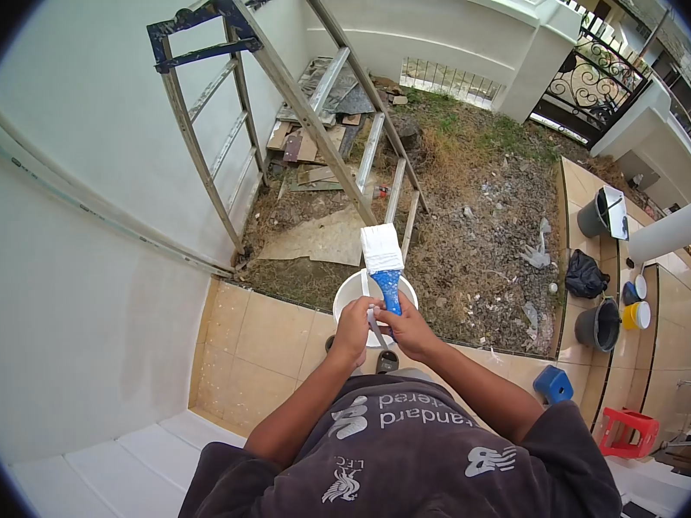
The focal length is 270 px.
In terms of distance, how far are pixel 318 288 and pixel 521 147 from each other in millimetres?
2011

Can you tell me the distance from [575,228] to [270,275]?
88.52 inches

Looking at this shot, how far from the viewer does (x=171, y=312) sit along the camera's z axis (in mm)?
1081

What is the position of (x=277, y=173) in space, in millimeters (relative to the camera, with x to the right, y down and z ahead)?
(-488, -615, 1807)

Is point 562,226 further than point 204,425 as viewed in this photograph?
Yes

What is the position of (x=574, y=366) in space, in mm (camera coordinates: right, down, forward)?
(1562, 730, 1196)

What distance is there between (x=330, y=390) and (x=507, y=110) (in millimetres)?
2510

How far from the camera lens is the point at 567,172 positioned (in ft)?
5.293

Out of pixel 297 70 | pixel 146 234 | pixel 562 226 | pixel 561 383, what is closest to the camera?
pixel 146 234

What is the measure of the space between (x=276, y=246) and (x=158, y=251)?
0.796 m

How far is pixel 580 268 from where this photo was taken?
131.5cm

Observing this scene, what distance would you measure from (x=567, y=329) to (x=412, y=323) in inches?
65.47

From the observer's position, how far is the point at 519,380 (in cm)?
126.1

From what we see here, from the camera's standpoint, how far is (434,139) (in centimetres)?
163.2

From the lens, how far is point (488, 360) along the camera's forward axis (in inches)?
51.36

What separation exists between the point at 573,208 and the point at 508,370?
1361 millimetres

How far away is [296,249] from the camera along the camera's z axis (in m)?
1.589

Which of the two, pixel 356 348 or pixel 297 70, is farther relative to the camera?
pixel 297 70

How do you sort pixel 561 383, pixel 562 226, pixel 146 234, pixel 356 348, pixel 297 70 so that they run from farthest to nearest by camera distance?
pixel 297 70 → pixel 562 226 → pixel 561 383 → pixel 146 234 → pixel 356 348

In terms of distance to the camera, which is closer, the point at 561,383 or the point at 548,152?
the point at 561,383

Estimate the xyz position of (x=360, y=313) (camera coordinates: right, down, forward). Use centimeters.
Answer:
(2.0, 7.6, 36.8)

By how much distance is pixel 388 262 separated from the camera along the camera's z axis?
0.459m

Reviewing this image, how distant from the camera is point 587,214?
4.403 ft
